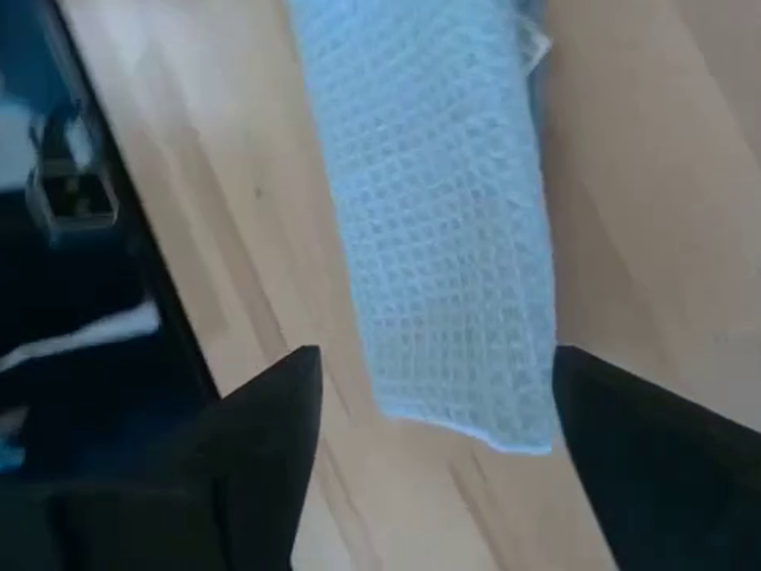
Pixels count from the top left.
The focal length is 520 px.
Question: How far away from the fingertips is the grey cloth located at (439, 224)? No need to be exact.
Answer: about 9 cm

